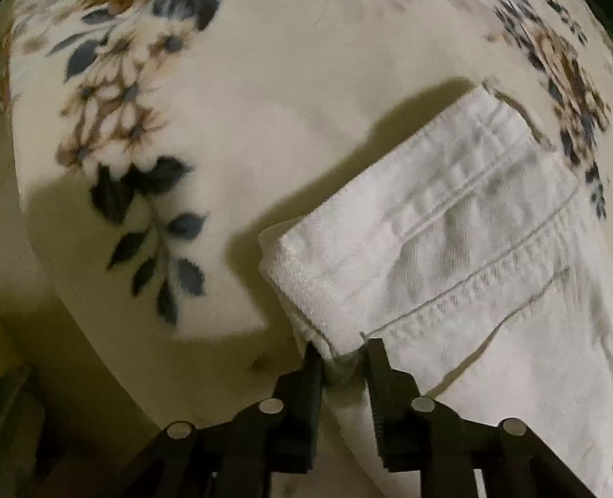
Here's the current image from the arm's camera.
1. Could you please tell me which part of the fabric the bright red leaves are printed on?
The printed leaves are dark blue-grey, not red.
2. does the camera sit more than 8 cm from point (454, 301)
Yes
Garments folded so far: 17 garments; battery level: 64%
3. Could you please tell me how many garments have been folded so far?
17 garments
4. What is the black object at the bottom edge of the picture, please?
Gripper jaws
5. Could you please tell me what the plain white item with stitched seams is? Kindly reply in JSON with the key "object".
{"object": "folded white garment"}
